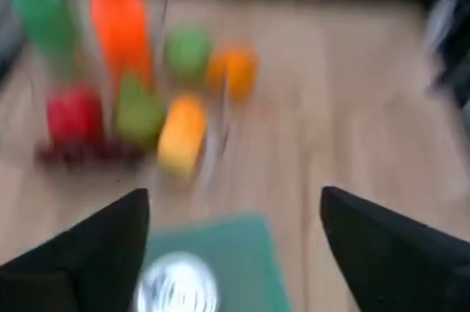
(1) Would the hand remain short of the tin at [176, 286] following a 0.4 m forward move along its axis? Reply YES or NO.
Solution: NO
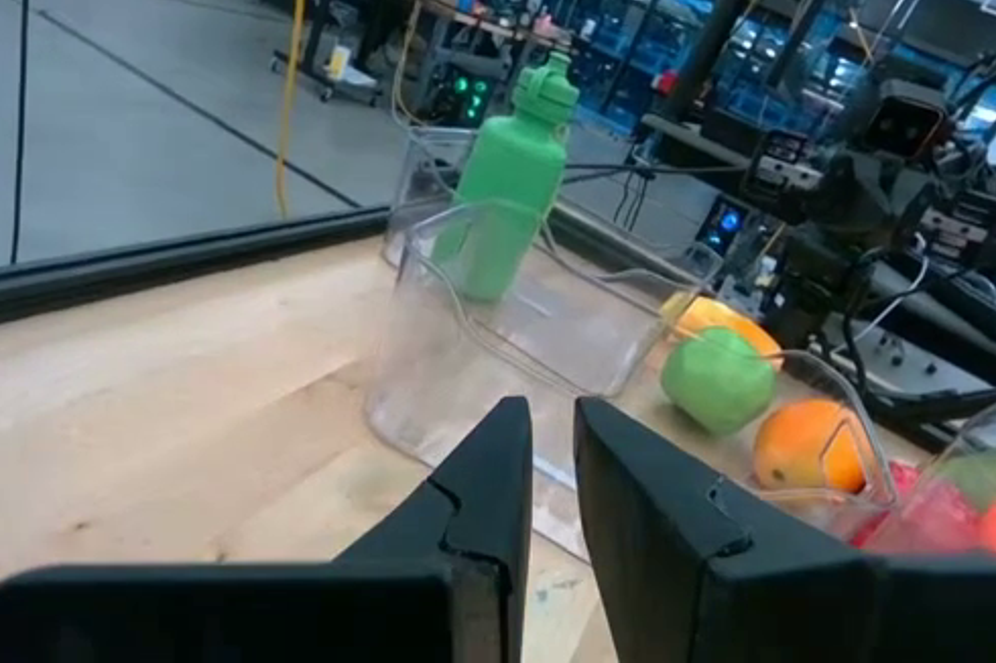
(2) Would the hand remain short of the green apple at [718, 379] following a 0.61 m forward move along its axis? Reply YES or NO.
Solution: NO
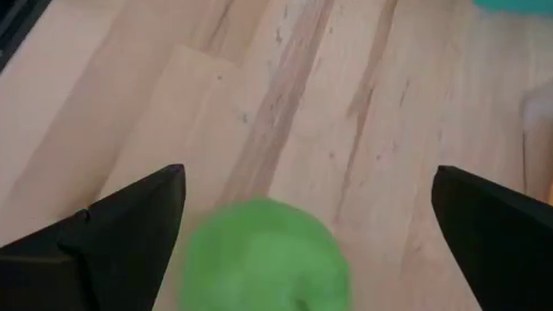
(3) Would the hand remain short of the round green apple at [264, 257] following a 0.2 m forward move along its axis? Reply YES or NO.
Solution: NO
